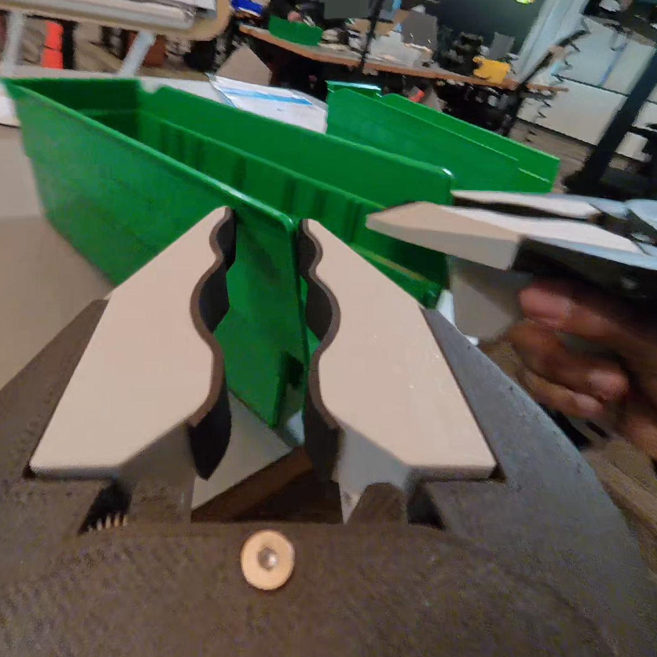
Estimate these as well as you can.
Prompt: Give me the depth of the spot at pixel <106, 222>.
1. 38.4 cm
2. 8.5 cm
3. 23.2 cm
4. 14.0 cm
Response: 3

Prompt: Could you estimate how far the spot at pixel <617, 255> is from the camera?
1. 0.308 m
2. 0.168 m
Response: 2

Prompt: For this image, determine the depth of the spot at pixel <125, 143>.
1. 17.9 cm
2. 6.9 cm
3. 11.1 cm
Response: 1

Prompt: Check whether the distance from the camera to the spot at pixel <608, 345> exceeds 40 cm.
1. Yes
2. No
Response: 2

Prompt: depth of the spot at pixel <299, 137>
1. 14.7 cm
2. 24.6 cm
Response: 2

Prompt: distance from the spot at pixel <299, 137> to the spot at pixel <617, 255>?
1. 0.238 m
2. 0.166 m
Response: 2

